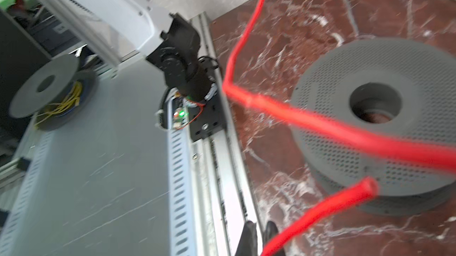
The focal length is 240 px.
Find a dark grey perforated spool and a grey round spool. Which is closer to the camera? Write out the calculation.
Dark grey perforated spool: pixel (379, 80), depth ≈ 28.7 cm
Grey round spool: pixel (45, 86), depth ≈ 64.8 cm
Comparison: 28.7 < 64.8
Answer: dark grey perforated spool
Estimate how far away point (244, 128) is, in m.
0.406
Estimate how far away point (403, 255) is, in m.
0.239
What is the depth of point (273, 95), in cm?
42.3
